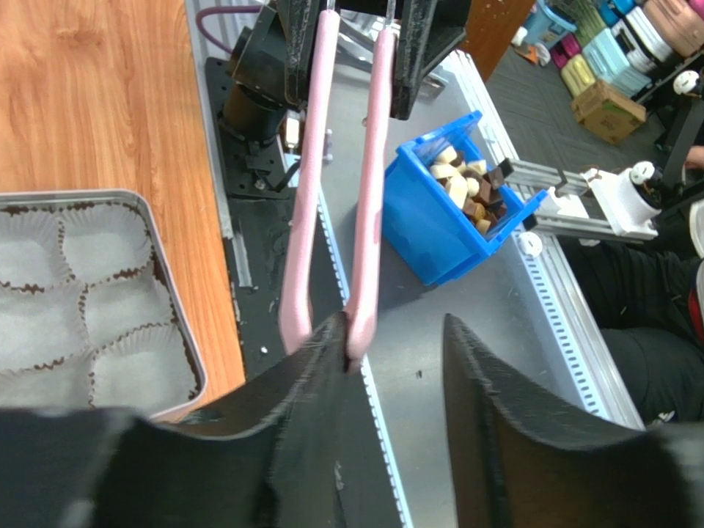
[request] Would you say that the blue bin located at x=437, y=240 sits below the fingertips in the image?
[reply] no
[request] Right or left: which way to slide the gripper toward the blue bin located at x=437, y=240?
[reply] right
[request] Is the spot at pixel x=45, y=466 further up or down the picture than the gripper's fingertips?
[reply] down
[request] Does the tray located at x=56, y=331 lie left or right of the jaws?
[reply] left
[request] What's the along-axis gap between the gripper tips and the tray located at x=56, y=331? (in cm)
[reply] 9.8 cm
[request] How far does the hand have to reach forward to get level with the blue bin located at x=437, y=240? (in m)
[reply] 0.295 m
